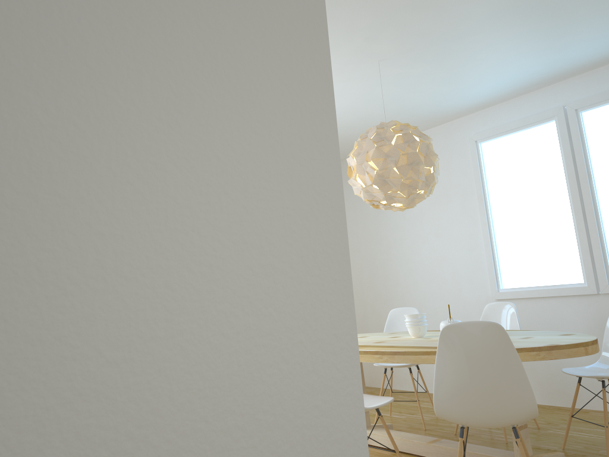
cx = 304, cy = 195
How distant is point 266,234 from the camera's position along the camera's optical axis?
37 centimetres

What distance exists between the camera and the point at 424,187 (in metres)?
3.48

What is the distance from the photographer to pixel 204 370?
32 centimetres

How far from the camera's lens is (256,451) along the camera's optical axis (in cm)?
34

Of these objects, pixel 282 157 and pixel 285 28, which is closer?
pixel 282 157

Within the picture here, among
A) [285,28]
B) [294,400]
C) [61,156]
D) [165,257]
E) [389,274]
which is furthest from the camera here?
[389,274]

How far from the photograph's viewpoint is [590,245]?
4266 millimetres

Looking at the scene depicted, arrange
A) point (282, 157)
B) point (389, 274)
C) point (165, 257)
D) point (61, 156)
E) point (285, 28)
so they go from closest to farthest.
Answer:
point (61, 156), point (165, 257), point (282, 157), point (285, 28), point (389, 274)

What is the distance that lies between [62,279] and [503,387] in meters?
2.29

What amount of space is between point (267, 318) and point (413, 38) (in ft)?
11.4

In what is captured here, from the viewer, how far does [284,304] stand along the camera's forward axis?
372 millimetres

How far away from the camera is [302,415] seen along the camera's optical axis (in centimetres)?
36

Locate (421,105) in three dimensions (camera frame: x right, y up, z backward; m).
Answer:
(1.08, 0.83, -4.85)

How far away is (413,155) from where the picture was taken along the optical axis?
11.1 feet

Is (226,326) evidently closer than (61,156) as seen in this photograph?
No

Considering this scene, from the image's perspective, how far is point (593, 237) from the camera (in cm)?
421

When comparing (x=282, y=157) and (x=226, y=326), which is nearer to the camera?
(x=226, y=326)

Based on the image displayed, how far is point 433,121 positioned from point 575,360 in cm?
252

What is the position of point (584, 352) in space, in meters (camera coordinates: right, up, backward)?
(1.39, -0.78, -2.61)

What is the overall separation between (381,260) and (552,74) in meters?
2.67

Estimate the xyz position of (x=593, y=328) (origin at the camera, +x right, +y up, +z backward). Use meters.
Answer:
(2.31, -1.07, -4.22)

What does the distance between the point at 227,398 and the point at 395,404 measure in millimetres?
5097

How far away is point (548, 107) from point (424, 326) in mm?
2369
